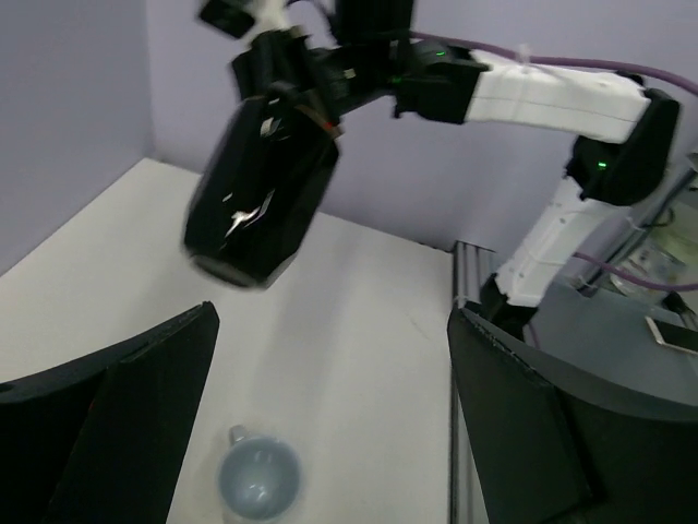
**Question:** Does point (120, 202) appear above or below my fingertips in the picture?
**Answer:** above

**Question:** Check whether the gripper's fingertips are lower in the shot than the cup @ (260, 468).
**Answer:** no

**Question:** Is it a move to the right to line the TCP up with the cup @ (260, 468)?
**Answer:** no

